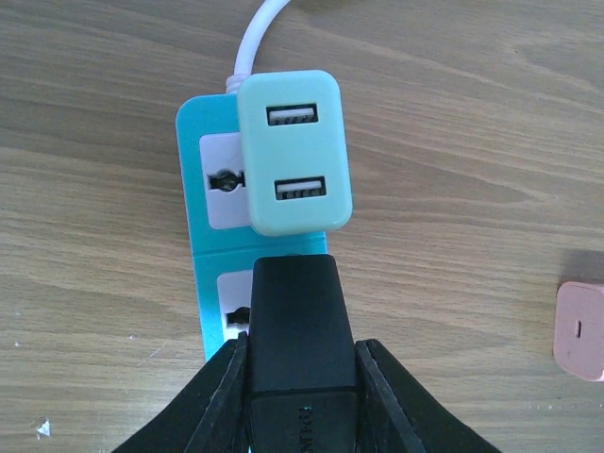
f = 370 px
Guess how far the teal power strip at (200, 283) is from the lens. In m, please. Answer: 0.118 m
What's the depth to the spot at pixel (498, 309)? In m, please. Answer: 0.167 m
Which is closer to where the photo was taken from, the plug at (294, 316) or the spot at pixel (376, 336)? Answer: the plug at (294, 316)
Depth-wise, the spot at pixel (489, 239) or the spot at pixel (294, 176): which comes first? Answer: the spot at pixel (294, 176)
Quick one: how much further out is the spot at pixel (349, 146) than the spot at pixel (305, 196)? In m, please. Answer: 0.073 m
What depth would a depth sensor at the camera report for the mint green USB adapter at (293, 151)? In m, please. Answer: 0.082 m
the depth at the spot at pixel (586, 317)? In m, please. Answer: 0.160 m
